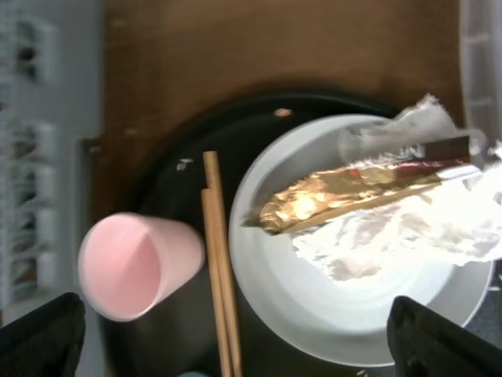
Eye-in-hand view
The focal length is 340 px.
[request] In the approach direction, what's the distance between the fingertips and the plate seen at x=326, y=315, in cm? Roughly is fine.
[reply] Approximately 13 centimetres
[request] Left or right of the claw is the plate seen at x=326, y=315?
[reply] Right
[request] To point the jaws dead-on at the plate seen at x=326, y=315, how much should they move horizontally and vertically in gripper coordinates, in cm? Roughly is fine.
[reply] Right 7 centimetres / down 14 centimetres
